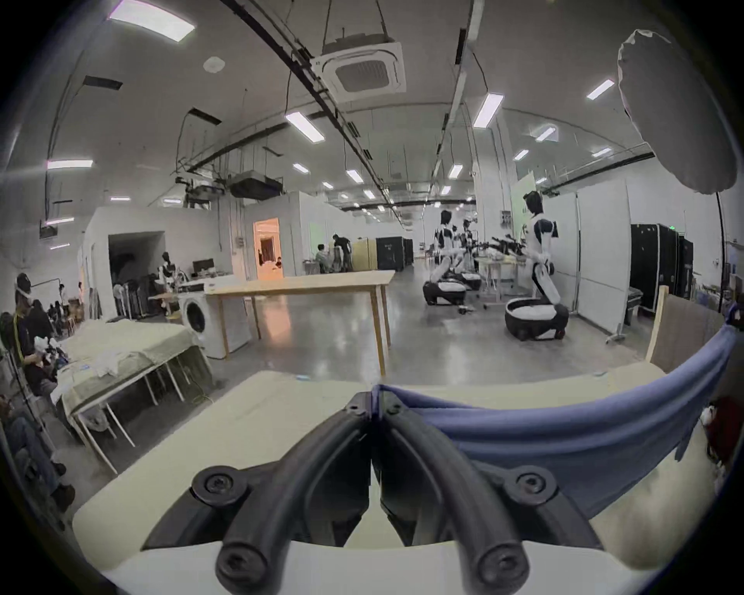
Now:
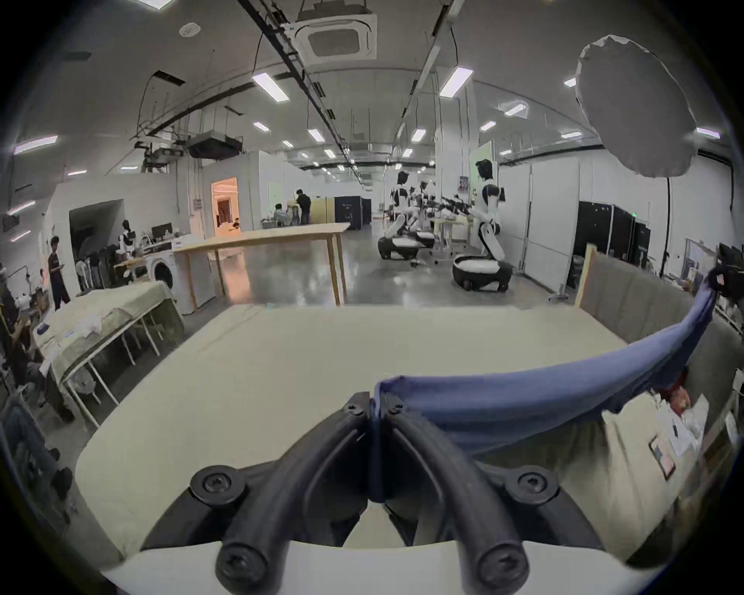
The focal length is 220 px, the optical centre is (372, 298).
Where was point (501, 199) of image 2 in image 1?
[554, 235]
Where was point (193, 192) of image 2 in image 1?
[235, 230]
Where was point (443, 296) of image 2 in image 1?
[495, 347]
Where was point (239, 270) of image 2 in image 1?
[280, 306]
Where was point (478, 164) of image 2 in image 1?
[526, 197]
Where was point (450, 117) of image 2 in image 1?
[485, 150]
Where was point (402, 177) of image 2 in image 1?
[445, 216]
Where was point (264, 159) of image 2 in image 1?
[305, 199]
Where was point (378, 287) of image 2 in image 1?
[424, 337]
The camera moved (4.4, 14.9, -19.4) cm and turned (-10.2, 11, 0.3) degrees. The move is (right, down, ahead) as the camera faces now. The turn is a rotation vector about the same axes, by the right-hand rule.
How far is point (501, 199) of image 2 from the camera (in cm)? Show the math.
Match in image 1: (554, 235)
Lens distortion: too large to triangulate
Depth by eye: about 204.6 cm
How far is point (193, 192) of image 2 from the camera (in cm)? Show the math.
Match in image 1: (235, 230)
Lens distortion: too large to triangulate
Depth by eye: about 498.6 cm
